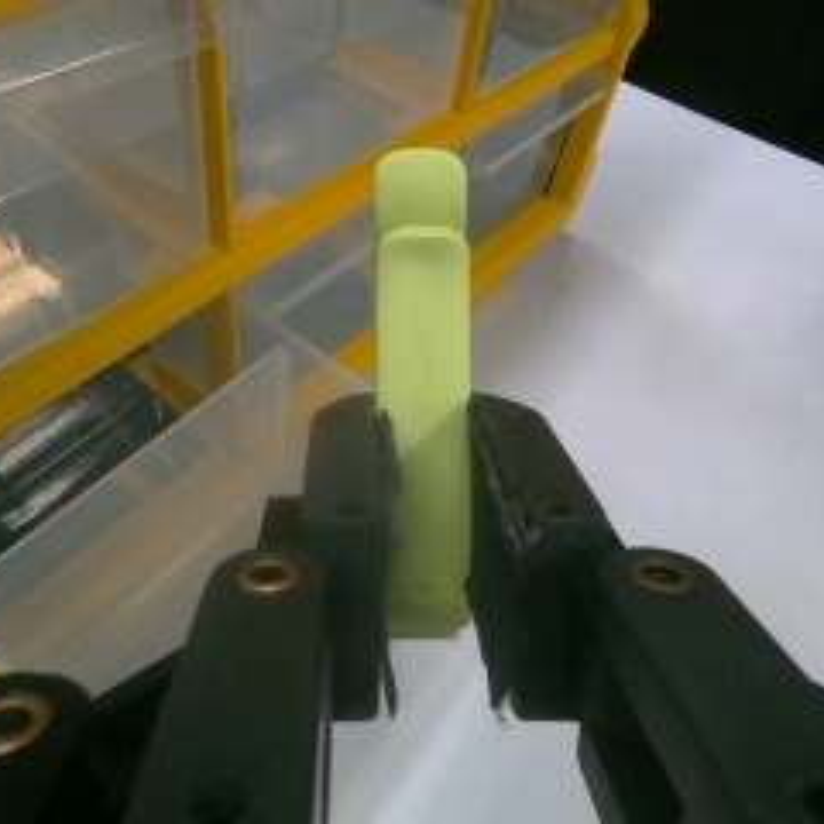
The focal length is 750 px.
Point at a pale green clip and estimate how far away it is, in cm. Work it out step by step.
Position in the image: (430, 393)
Endpoints: (420, 149), (426, 636)
Size in the image = sqrt((426 - 420)**2 + (636 - 149)**2) = 487 px
Real size ~ 5.8 cm
Depth = focal length * real size / size in the image = 750 * 5.8 / 487 = 8.9 cm
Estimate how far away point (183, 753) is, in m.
0.052
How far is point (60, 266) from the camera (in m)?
0.181
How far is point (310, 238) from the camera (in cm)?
24.8
